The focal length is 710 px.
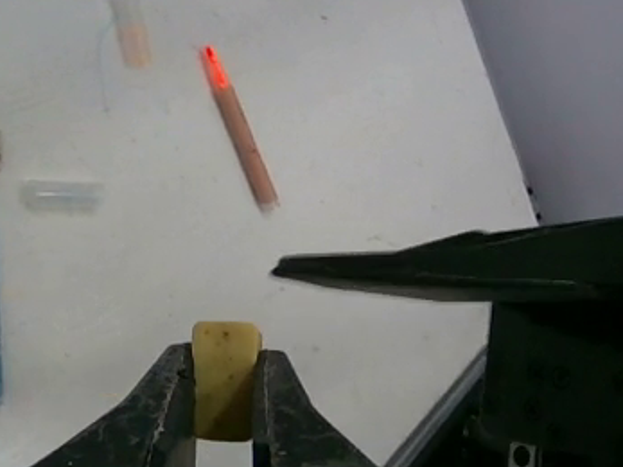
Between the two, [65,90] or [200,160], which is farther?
[200,160]

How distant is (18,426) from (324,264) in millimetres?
221

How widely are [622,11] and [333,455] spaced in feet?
2.13

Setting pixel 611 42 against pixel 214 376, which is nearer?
pixel 214 376

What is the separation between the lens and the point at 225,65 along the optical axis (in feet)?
1.45

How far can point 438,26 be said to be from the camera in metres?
0.62

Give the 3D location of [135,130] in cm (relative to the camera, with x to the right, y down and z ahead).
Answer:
(-9.7, -5.7, 38.8)

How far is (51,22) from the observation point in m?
0.36

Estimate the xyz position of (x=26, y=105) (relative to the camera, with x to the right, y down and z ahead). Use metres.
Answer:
(-0.141, -0.064, 0.343)

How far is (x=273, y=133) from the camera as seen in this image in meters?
0.46

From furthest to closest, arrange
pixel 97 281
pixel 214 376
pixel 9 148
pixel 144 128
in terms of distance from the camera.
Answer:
1. pixel 144 128
2. pixel 97 281
3. pixel 9 148
4. pixel 214 376

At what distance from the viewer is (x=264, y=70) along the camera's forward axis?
0.47 metres

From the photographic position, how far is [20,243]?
0.33m

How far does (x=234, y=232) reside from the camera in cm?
42.9

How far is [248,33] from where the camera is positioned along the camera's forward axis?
0.46m

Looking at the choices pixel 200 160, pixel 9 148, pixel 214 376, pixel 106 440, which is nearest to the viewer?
pixel 106 440

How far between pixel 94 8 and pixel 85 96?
0.05 meters

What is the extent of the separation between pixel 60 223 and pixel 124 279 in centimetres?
4.6

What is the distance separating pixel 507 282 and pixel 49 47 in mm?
284

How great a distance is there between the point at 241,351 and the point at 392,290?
5.7 cm

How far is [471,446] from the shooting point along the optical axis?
0.55 m

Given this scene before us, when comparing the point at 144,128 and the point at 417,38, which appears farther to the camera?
the point at 417,38

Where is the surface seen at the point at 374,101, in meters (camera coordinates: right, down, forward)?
(0.046, -0.098, 0.544)
